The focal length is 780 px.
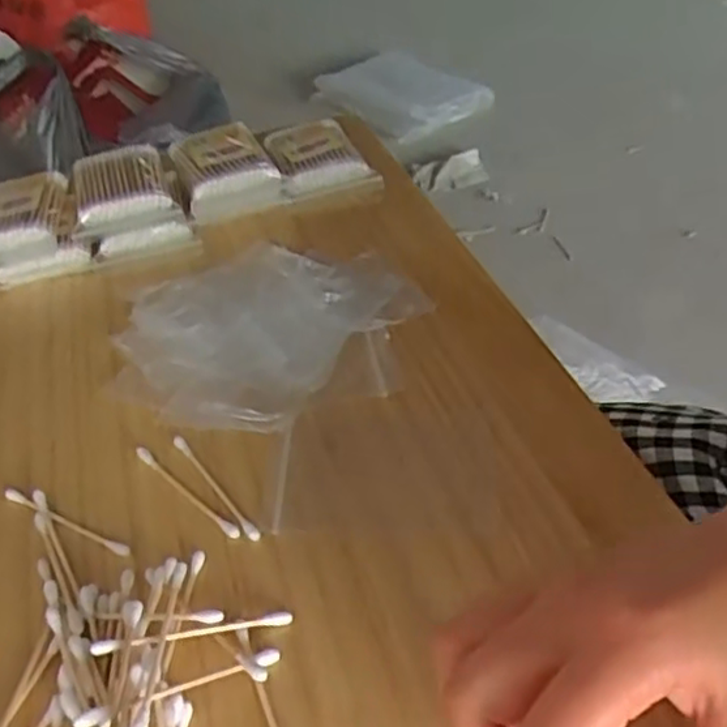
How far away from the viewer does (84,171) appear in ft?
1.73

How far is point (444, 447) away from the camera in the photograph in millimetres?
355

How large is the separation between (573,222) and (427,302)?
130.1cm

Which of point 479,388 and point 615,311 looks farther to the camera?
point 615,311

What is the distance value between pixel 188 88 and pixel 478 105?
30.34 inches

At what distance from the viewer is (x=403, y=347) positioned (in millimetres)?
408

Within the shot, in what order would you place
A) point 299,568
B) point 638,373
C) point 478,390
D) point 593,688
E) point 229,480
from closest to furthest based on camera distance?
point 593,688, point 299,568, point 229,480, point 478,390, point 638,373

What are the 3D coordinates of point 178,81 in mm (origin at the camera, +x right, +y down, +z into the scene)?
(-357, -543, 1498)

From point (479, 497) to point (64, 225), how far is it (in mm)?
330

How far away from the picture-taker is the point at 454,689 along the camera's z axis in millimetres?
224

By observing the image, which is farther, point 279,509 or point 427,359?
point 427,359

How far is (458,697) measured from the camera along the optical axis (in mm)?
222

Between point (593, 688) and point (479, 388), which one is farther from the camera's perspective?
point (479, 388)

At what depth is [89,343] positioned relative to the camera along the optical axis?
0.44 metres

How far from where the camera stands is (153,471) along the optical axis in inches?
14.05

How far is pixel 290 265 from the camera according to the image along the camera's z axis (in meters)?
0.47

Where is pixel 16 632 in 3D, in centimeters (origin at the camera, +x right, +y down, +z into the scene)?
(-13.5, 10.4, 30.1)

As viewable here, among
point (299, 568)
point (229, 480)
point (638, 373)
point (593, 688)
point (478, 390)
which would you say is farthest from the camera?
point (638, 373)

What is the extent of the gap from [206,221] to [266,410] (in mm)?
183

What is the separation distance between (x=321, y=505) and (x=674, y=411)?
0.586 ft

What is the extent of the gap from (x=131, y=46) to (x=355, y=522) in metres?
1.31

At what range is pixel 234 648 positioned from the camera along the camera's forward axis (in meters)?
0.28

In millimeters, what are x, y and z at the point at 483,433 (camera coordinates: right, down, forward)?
(56, 33, 362)
